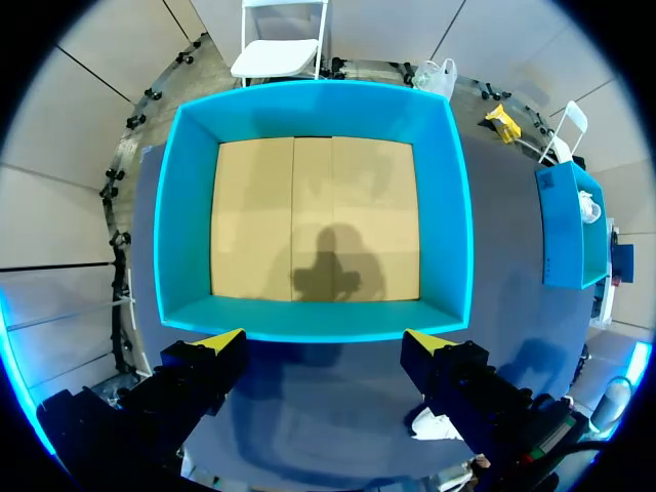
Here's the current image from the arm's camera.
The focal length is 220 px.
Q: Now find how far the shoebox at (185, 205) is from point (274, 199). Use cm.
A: about 14.4 centimeters
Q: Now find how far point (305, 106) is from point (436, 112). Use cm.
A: about 18.2 centimeters
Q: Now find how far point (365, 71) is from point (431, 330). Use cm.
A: about 166.5 centimeters
